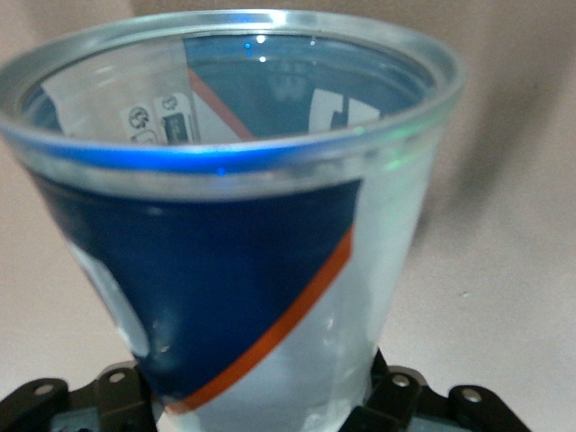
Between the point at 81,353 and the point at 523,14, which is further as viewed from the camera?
the point at 81,353

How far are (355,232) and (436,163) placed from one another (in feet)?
0.17

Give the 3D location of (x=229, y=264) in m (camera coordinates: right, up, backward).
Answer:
(-0.012, -0.008, -0.065)

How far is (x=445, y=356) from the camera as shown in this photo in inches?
7.57

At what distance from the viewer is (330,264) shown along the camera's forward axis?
7.7cm

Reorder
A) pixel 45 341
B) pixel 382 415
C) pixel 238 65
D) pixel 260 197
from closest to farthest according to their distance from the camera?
pixel 260 197, pixel 382 415, pixel 238 65, pixel 45 341

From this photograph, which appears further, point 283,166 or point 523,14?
point 523,14

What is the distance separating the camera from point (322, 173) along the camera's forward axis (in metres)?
0.07

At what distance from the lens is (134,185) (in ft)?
0.20

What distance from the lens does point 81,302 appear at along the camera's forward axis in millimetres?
179

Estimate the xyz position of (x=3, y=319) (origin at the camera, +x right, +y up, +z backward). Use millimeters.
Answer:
(-160, -55, -193)

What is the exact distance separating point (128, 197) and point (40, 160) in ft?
0.07

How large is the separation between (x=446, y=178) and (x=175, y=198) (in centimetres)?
9.5

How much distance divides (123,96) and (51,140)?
0.157 ft

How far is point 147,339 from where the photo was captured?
8.2 cm

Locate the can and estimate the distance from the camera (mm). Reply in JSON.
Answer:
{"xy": [235, 226], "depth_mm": 62}

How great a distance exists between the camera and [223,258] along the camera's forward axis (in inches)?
2.54

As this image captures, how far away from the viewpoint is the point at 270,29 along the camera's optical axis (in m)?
0.10
